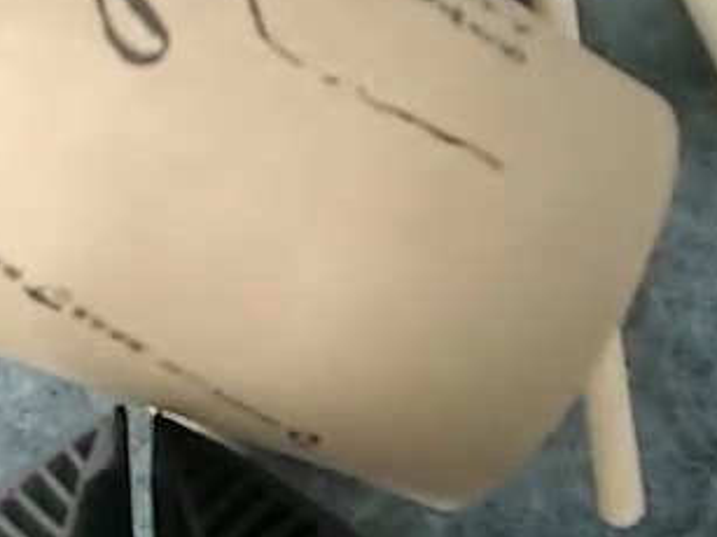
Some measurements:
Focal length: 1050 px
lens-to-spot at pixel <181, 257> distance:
9.4 cm
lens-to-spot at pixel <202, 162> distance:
9.2 cm
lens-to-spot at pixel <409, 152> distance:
9.6 cm
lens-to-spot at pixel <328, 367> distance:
9.8 cm
